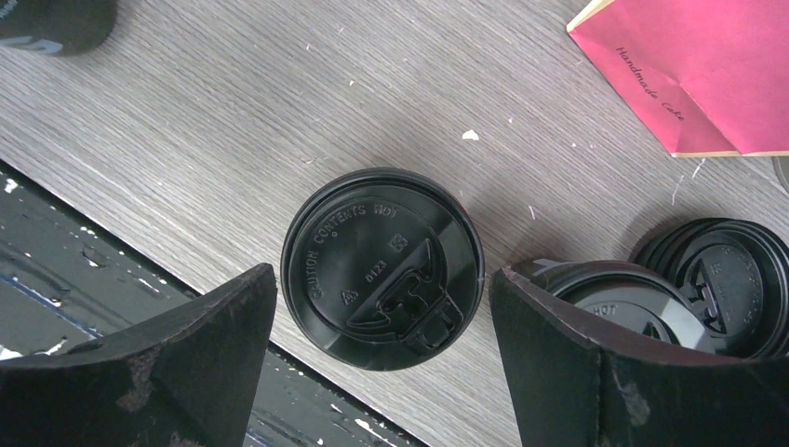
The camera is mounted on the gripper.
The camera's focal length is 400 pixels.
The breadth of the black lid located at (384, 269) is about 8 centimeters.
